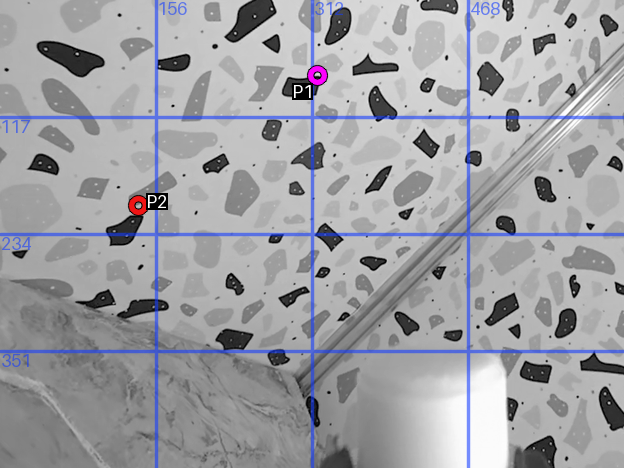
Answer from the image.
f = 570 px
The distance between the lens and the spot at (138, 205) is 0.685 meters.
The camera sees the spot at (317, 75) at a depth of 0.656 meters.
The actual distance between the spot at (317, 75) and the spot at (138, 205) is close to 0.234 meters.
